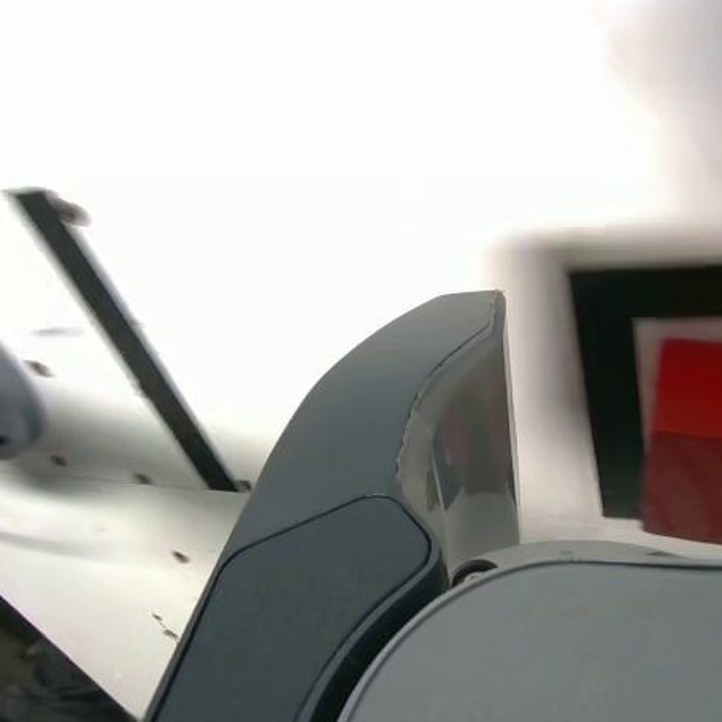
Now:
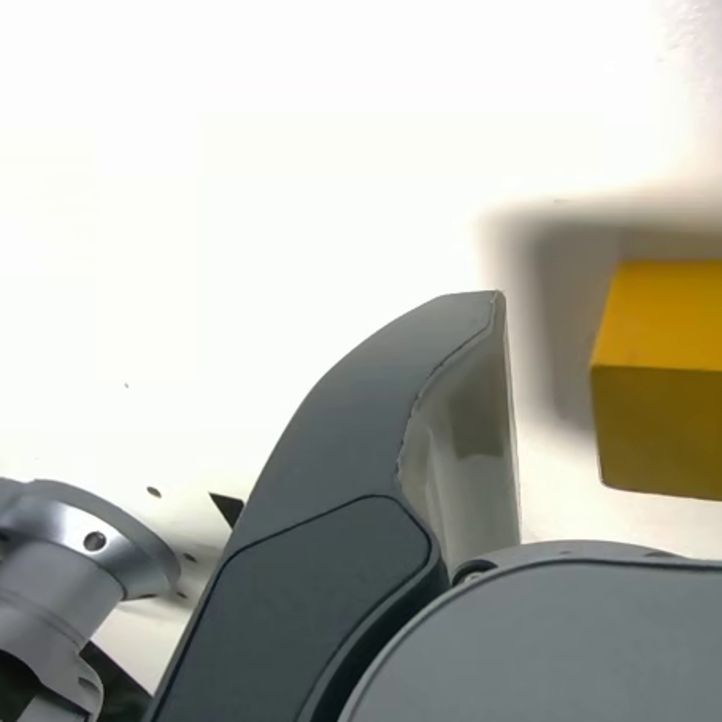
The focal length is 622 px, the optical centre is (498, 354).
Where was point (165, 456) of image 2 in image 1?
out of view
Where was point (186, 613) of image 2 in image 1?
[76, 500]
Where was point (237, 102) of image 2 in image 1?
out of view
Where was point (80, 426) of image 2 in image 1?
out of view
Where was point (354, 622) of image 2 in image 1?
on the gripper
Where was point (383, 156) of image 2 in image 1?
out of view
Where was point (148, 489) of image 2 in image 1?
out of view
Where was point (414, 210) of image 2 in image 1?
out of view
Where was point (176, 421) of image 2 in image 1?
out of view
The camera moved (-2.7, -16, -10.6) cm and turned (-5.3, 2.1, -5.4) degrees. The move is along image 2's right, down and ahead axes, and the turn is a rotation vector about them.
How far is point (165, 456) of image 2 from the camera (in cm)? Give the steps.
Match in image 1: out of view, so can't triangulate
Estimated depth ~ 29.5 cm
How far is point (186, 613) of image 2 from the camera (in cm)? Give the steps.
Match in image 1: (76, 500)
Lens distortion: small
With the camera's turn undone = (76, 500) rotated by (5.3, -2.1, 5.4) degrees = (39, 402)
Disparity in y = 402 - 613 = -211 px
Pixels from centre = 402 - 354 = 48 px
Depth = (focal length * move down - pixels from centre * move ahead) / disparity = (622 * (-16) - 48 * (-10.6)) / (-211) = (-9952 - (-508.8)) / (-211) = -9443.2 / (-211) = 44.8 cm
